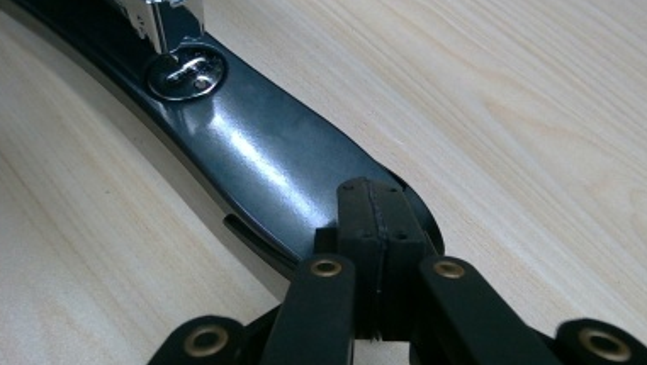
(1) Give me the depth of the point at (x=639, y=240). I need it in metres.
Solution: It's 0.149 metres away.
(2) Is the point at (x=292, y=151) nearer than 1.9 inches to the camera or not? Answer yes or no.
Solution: no
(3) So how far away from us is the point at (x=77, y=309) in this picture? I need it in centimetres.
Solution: Its depth is about 10.8 centimetres.
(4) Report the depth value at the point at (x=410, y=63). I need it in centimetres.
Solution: 17.3 centimetres or so.
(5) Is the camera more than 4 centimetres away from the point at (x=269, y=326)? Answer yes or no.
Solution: yes
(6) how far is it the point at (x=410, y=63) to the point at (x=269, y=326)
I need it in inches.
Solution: Around 5.7 inches.
